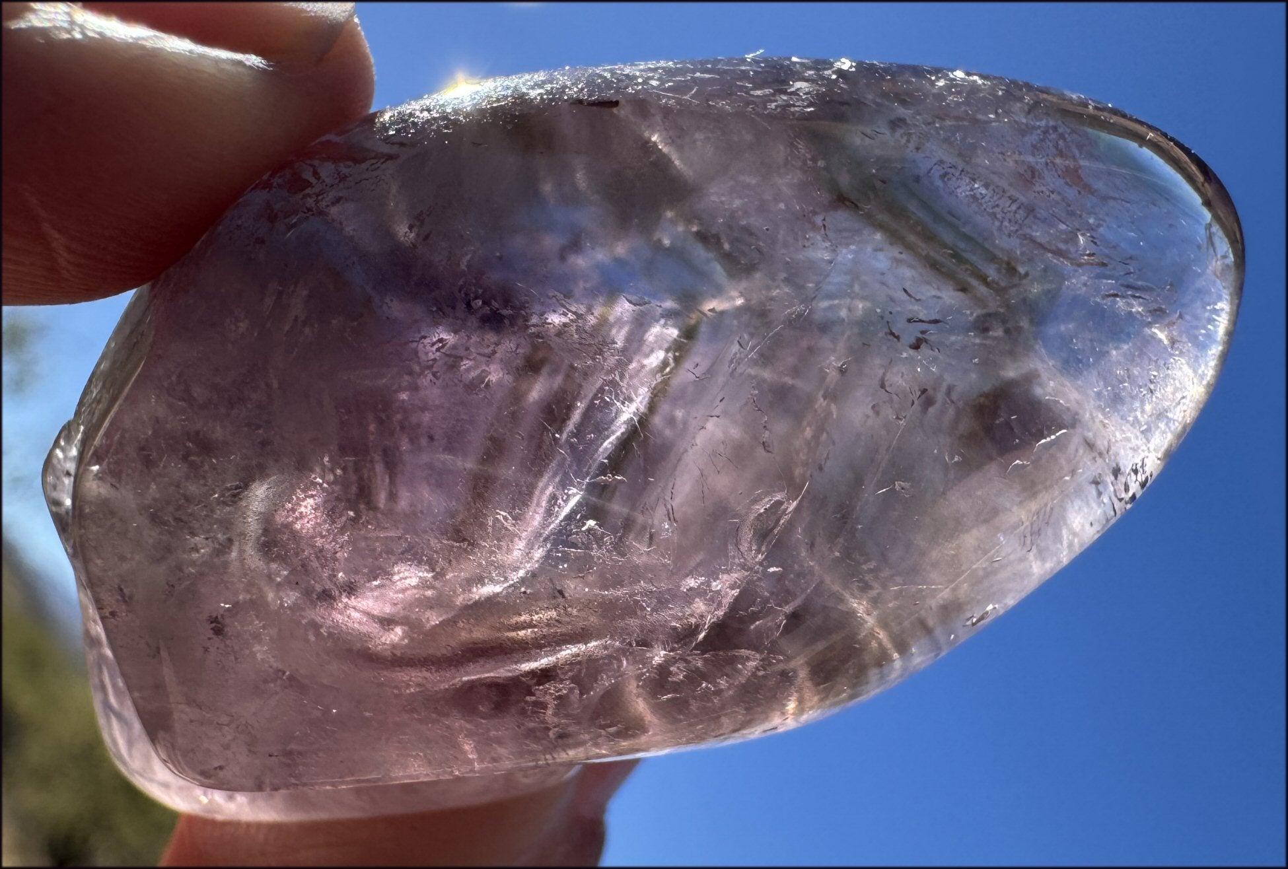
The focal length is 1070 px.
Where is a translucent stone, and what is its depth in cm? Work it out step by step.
Position in the image: (622, 418)
Edges: (81, 590), (1236, 220)
Apparent span = √((1236 - 81)² + (590 - 220)²) = 1213 px
Real span ≈ 5.6 cm
Depth = focal length · real span / apparent span = 1070 · 5.6 / 1213 = 4.9 cm
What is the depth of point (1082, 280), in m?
0.05
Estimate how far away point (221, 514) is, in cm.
5.1
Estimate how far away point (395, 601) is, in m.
0.05
